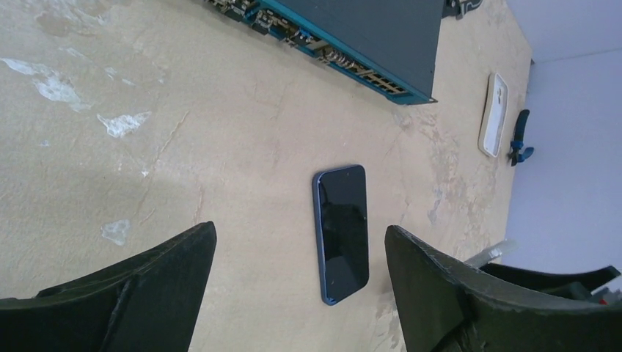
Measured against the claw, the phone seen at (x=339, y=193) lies right.
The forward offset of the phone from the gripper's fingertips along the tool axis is 128 mm.
